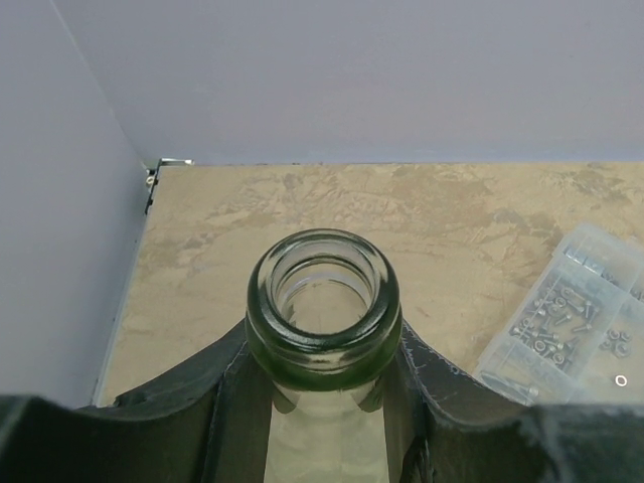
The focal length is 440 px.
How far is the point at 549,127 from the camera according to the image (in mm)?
474

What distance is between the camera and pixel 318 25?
38.9cm

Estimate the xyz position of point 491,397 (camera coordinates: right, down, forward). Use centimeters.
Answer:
(2.9, 2.7, 7.3)

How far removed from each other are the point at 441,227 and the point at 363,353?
1.249 ft

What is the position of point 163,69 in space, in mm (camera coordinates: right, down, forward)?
(-153, -166, 431)

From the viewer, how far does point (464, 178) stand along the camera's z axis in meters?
0.493

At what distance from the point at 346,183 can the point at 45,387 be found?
0.337 metres

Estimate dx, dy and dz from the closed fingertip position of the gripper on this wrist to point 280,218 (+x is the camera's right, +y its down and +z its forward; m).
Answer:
(-0.048, -0.050, 0.326)

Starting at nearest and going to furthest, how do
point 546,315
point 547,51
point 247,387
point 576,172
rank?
1. point 247,387
2. point 546,315
3. point 547,51
4. point 576,172

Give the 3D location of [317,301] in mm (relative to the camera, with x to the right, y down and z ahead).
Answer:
(-1, 17, 127)

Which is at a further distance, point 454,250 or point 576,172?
point 576,172

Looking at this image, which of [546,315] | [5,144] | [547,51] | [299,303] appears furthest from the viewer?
[547,51]

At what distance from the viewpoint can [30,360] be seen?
1.111ft

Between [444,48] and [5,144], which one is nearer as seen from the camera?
[5,144]

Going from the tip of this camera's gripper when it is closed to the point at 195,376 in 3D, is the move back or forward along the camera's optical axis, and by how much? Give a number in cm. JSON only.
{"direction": "back", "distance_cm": 6.2}

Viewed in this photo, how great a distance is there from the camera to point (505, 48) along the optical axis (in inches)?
15.68

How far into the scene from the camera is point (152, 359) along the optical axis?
1.303 ft

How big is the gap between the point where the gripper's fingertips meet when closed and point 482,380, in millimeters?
246

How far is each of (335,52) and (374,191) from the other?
0.153 metres

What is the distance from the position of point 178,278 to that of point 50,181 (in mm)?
137

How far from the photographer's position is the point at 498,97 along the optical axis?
44.3 centimetres

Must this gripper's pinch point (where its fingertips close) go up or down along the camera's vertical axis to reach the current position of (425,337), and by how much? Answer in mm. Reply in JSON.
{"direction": "down", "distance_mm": 64}

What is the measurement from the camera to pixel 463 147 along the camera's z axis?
503mm

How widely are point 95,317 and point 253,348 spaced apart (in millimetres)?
373

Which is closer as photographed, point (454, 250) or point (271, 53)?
point (271, 53)

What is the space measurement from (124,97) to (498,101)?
1.278 feet

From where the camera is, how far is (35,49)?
357 mm
